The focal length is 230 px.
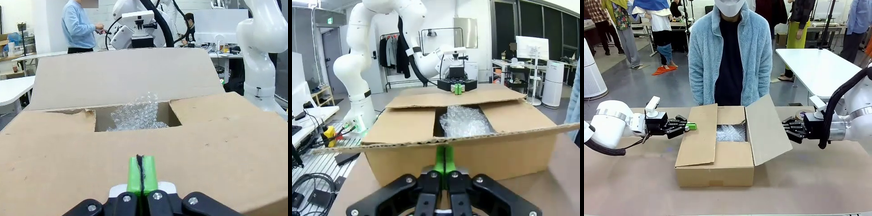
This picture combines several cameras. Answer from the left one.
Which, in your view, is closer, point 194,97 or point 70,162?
point 70,162

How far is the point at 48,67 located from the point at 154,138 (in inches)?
11.74

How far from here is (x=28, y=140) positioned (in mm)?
199

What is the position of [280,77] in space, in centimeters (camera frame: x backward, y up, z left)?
(-354.9, 51.7, -242.4)

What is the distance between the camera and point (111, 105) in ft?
1.172

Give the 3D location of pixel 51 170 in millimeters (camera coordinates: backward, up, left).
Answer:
(-162, -48, 71)

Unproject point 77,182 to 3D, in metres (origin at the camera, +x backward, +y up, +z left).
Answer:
(-0.152, -0.053, 0.046)

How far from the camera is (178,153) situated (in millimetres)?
184

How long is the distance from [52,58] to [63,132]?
0.701 ft

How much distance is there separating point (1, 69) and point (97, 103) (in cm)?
450.5

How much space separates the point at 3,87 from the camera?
1.101 meters

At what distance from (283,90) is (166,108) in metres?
4.014

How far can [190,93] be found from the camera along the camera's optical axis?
38.1cm

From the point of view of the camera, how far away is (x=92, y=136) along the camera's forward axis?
20.6 cm

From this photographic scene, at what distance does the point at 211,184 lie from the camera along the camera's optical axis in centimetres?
14.8

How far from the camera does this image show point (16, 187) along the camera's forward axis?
14.1 centimetres

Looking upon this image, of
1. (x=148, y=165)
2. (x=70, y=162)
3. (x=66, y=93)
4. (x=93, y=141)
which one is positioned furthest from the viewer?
(x=66, y=93)

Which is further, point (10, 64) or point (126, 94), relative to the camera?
point (10, 64)

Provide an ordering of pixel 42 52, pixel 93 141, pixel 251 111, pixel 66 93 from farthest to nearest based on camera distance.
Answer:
1. pixel 42 52
2. pixel 66 93
3. pixel 251 111
4. pixel 93 141

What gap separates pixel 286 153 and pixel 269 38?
1.740ft

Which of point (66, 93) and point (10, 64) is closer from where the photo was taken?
point (66, 93)

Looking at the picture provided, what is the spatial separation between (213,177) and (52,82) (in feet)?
1.069

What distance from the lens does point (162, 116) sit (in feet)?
1.225
